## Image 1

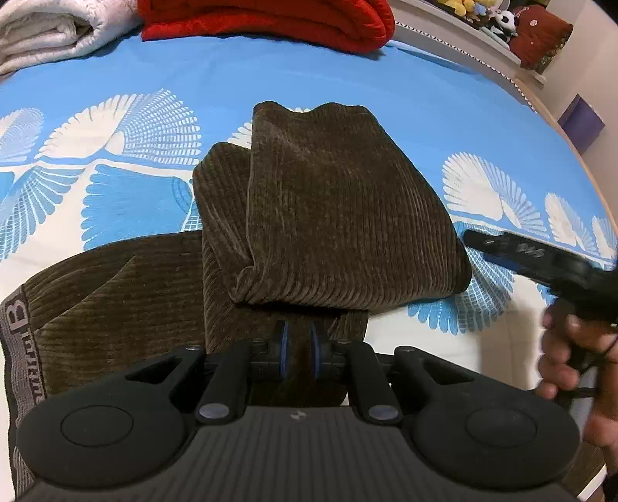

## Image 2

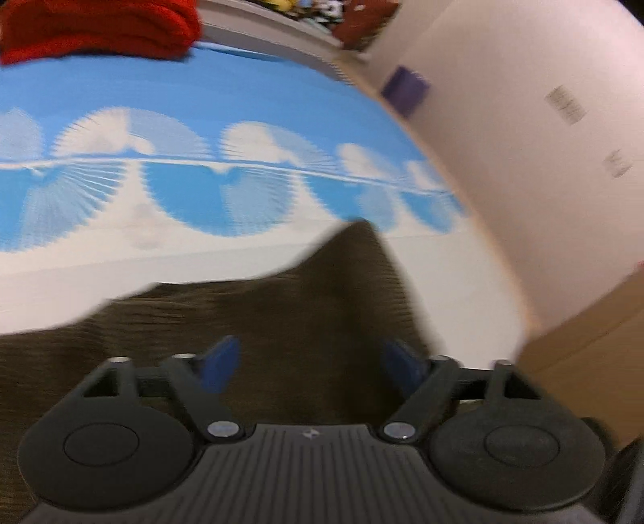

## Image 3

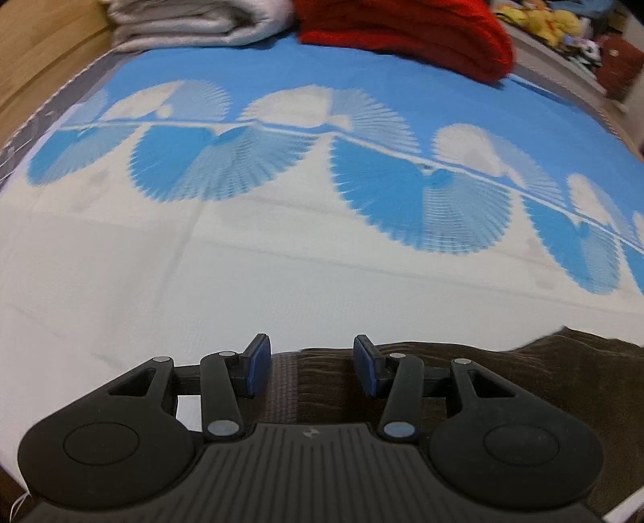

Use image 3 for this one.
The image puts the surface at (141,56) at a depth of fifty-five centimetres.
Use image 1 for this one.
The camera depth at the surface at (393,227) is twenty-five centimetres.
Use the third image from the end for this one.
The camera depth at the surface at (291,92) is forty centimetres.
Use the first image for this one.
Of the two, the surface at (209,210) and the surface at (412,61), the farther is the surface at (412,61).
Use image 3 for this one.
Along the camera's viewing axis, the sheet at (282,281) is twenty-eight centimetres out.
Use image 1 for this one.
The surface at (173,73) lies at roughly thirty-eight centimetres from the camera.
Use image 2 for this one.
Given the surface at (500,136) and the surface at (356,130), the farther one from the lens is the surface at (500,136).
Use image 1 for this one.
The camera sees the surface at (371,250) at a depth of twenty-three centimetres.
